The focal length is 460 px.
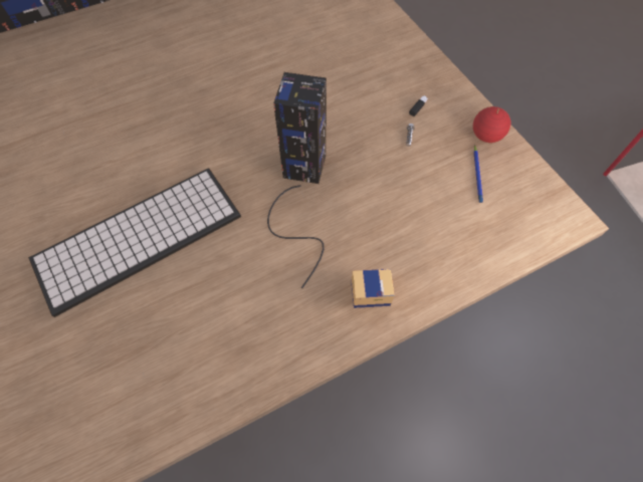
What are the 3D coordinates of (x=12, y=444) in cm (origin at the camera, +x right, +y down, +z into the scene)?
(-45.9, 30.2, 68.6)

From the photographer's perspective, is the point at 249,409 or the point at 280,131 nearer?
the point at 249,409

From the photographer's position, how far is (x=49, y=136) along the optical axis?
96.8 cm

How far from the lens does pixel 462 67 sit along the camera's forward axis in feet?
7.526

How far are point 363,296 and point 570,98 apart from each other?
1.980 m

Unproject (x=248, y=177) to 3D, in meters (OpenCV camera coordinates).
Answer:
(-0.145, -0.127, 0.916)

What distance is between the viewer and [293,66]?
1064 mm

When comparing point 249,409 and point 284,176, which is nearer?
point 249,409

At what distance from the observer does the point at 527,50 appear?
7.713 ft

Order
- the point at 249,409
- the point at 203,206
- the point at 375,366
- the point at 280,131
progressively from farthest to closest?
1. the point at 375,366
2. the point at 203,206
3. the point at 280,131
4. the point at 249,409

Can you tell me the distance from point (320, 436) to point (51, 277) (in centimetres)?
100.9

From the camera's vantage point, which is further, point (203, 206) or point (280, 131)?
point (203, 206)

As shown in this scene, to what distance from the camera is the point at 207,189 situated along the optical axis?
88.6 centimetres

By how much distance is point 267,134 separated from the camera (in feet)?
3.178

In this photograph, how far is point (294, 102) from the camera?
0.736 m

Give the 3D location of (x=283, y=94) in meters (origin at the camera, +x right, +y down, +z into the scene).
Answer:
(-0.061, -0.236, 0.744)

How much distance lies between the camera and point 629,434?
1490mm

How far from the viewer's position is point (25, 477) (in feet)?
2.181

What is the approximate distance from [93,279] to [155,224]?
0.141 meters

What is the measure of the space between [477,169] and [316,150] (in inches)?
13.07

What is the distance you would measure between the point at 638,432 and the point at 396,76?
1.384m

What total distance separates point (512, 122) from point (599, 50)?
716mm

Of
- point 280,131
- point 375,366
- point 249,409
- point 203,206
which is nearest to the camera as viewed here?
point 249,409
